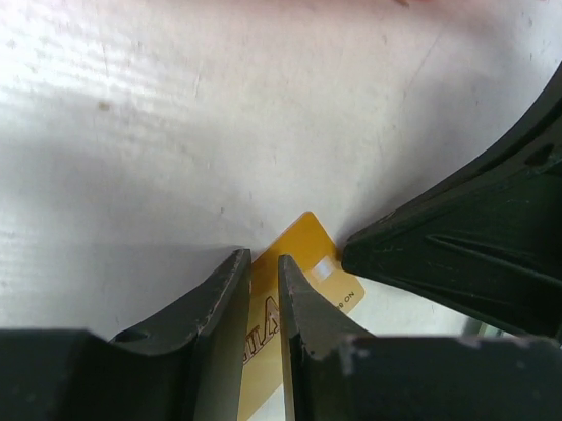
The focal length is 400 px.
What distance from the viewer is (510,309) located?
14.6 centimetres

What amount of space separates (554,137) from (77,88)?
0.145 meters

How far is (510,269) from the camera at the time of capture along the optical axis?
0.467 feet

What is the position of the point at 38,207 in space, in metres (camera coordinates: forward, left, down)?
(0.117, 0.072, -0.001)

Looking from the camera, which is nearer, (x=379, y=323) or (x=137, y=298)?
(x=137, y=298)

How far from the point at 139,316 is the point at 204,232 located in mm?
37

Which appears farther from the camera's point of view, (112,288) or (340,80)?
(340,80)

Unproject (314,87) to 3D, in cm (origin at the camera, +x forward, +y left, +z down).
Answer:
(15.4, -1.3, -4.7)

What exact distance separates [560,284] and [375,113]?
0.093 metres

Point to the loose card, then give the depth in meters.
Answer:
(327,268), 0.173 meters

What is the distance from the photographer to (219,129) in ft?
0.456

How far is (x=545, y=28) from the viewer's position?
21.4 cm

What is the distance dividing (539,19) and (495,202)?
13.5 centimetres

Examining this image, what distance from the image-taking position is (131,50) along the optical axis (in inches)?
4.77

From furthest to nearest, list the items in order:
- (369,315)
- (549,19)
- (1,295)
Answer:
(549,19)
(369,315)
(1,295)

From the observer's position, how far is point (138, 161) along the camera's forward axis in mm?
128

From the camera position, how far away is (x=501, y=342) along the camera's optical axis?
0.109 feet

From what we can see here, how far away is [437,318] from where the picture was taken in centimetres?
21.5
